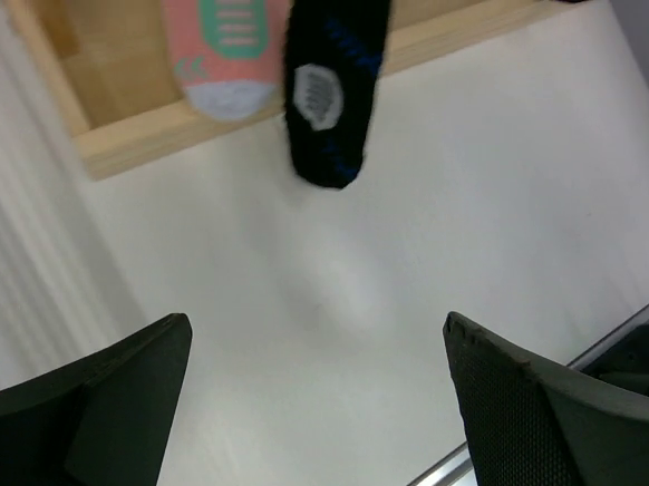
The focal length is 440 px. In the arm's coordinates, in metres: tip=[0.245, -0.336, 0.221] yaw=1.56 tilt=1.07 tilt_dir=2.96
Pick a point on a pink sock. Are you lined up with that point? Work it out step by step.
Pink sock: at (225, 41)
Where the gripper would land if lowered straight down: (237, 336)
Error right in the image ≈ -0.026 m
Error up in the image ≈ 0.168 m
Image right, in the arm's axes = (cos(yaw), sin(yaw)) = (cos(1.56), sin(1.56)) = (0.011, 1.000)
Image up, in the arm's axes = (-sin(yaw), cos(yaw)) = (-1.000, 0.011)
Move = error right × image right + error up × image up = -0.026 × (0.011, 1.000) + 0.168 × (-1.000, 0.011) = (-0.168, -0.024) m
Target = tip + move = (0.245, -0.336) + (-0.168, -0.024) = (0.077, -0.360) m
Length of the move = √((-0.168)² + (-0.024)²) = 0.170 m
Lined up (within 0.02 m)? 0.170 ≥ 0.02, so no
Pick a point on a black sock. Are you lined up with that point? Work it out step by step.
Black sock: at (337, 36)
Where the gripper would land if lowered straight down: (237, 336)
Error right in the image ≈ 0.031 m
Error up in the image ≈ 0.159 m
Image right, in the arm's axes = (cos(yaw), sin(yaw)) = (cos(1.56), sin(1.56)) = (0.011, 1.000)
Image up, in the arm's axes = (-sin(yaw), cos(yaw)) = (-1.000, 0.011)
Move = error right × image right + error up × image up = 0.031 × (0.011, 1.000) + 0.159 × (-1.000, 0.011) = (-0.159, 0.033) m
Target = tip + move = (0.245, -0.336) + (-0.159, 0.033) = (0.086, -0.303) m
Length of the move = √((-0.159)² + 0.033²) = 0.162 m
Lined up (within 0.02 m)? 0.162 ≥ 0.02, so no
